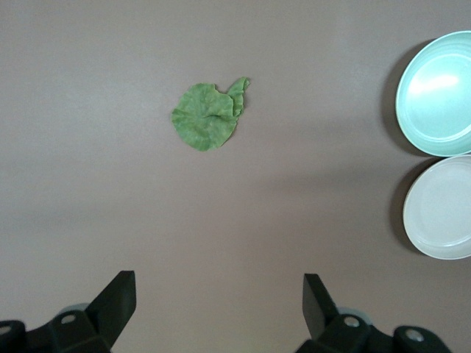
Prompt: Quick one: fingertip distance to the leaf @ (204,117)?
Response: 37 cm.

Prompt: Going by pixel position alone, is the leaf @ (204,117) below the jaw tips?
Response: No.

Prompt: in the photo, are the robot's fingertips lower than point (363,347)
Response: No.

